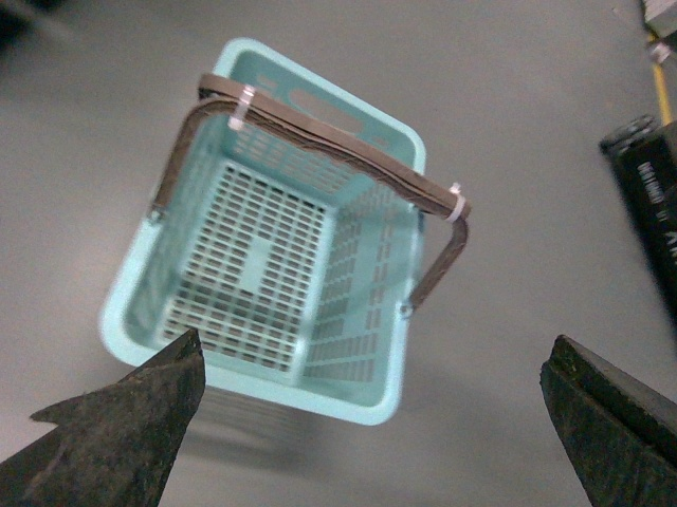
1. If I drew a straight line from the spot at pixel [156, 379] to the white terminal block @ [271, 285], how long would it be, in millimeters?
I can't find the white terminal block in this picture.
